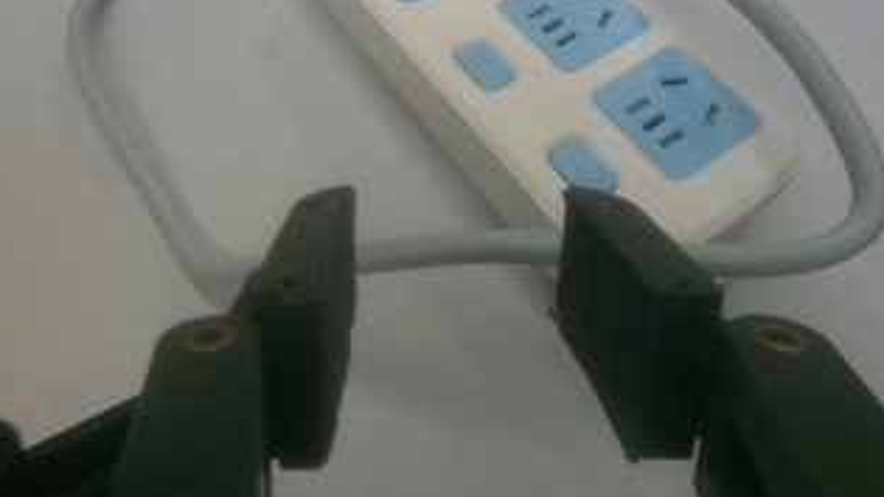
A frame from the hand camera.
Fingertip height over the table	6.5 centimeters
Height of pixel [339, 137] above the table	0.0 centimeters
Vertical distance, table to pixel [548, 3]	3.0 centimeters
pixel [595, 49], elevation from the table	3.0 centimeters
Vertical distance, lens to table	16.8 centimeters
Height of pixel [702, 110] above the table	3.0 centimeters
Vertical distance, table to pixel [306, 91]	0.0 centimeters
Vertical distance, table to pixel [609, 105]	3.0 centimeters
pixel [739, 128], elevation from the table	3.1 centimeters
